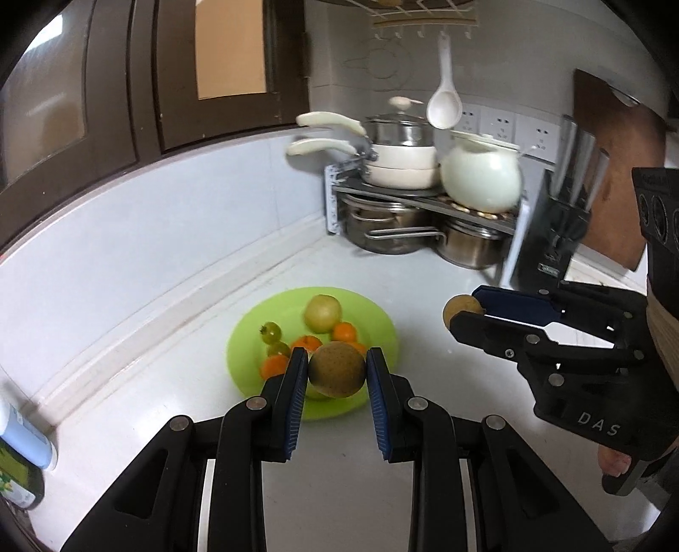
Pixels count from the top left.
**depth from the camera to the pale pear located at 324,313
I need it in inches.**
Approx. 13 inches.

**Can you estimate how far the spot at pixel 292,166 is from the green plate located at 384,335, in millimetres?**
Approx. 357 millimetres.

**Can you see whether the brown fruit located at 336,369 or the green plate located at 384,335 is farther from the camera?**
The green plate.

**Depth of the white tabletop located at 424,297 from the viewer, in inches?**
Approx. 16 inches.

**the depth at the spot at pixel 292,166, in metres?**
Approx. 0.46 metres.

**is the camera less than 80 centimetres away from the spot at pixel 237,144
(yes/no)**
Yes.

